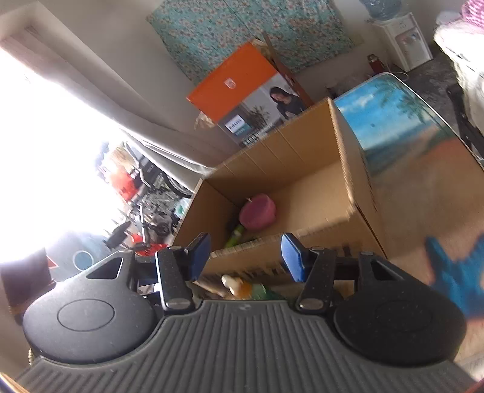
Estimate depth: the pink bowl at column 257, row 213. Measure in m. 0.431 meters
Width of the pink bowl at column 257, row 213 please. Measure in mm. 74 millimeters
